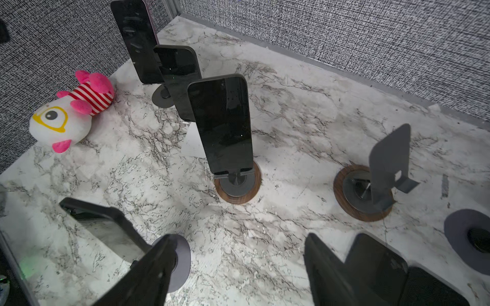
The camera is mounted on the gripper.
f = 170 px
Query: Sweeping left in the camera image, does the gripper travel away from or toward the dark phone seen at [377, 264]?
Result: away from
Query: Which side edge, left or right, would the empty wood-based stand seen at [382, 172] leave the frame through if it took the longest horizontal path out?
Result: left
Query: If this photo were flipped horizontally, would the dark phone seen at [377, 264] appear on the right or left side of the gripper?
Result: left
